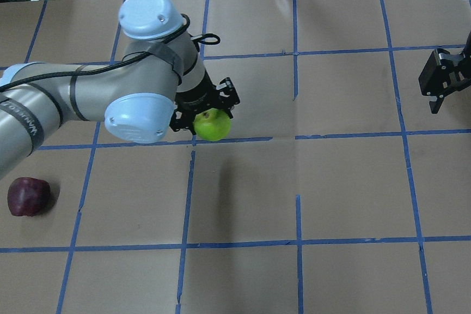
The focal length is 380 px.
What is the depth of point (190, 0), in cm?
108.6
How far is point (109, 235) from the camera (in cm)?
80.9
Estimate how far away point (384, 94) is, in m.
0.92
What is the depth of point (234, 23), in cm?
103.8
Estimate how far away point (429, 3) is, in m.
1.03
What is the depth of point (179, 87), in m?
0.61
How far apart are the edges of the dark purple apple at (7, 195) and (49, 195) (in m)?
0.08
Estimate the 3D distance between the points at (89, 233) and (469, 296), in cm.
78.3
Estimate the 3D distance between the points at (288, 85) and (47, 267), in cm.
66.1
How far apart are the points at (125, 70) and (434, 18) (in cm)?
82.2
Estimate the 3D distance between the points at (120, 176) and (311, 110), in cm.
46.5
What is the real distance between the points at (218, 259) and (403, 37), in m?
0.71
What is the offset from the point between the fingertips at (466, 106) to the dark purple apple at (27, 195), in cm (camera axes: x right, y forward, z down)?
-79.3, 25.4, 16.2
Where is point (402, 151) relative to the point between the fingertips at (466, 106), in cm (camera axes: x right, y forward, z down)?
0.5, 32.2, 7.0
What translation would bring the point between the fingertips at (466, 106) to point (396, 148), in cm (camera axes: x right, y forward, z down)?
-0.7, 32.5, 6.3
